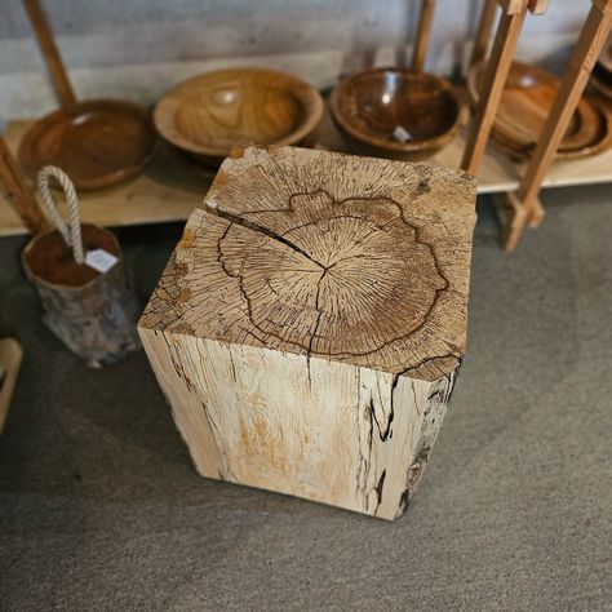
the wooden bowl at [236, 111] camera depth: 1.7 metres.
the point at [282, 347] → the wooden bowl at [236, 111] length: 0.7 metres.
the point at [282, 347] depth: 1.1 metres.
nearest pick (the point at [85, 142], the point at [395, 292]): The point at [395, 292].
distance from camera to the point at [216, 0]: 1.7 metres.
